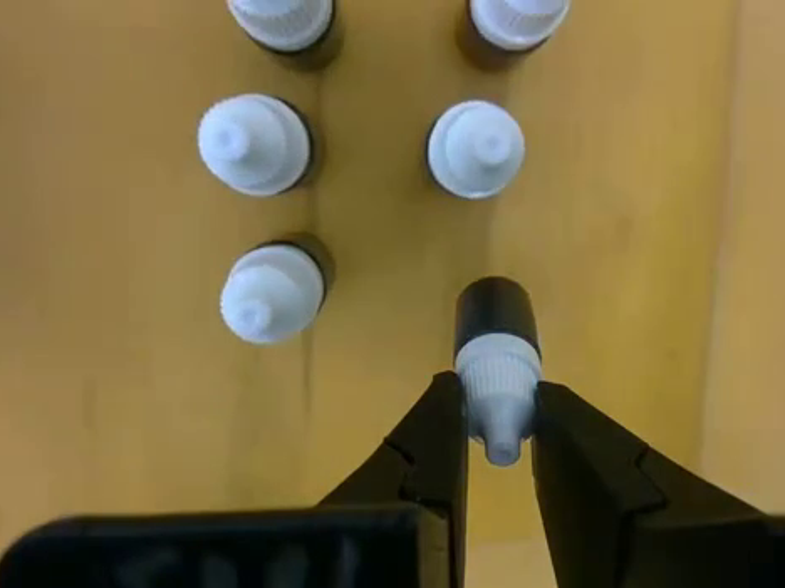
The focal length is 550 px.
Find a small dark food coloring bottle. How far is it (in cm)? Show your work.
Location: (255, 134)
Edge pixels: (258, 94), (258, 195)
Size in pixels = 195 - 94 = 101 px
Physical size ≈ 1.7 cm
Depth = focal length * physical size / size in pixels = 550 * 1.7 / 101 = 9.3 cm
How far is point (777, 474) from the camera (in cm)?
16.9
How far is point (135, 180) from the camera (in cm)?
12.7
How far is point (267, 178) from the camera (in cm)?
9.2
